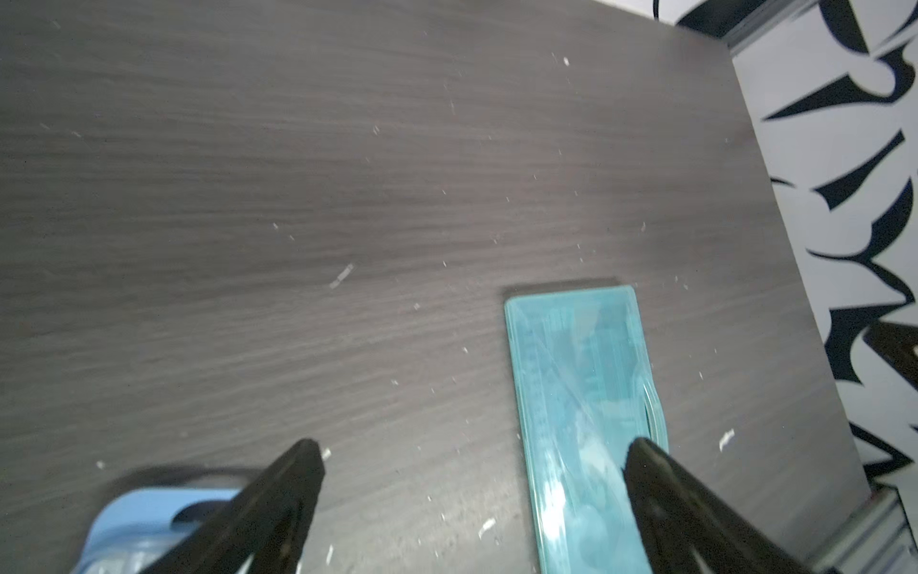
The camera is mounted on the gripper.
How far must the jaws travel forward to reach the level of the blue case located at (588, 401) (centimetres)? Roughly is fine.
16 centimetres or so.
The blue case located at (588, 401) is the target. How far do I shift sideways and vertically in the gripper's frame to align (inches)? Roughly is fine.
It's 5 inches to the right and 6 inches down.
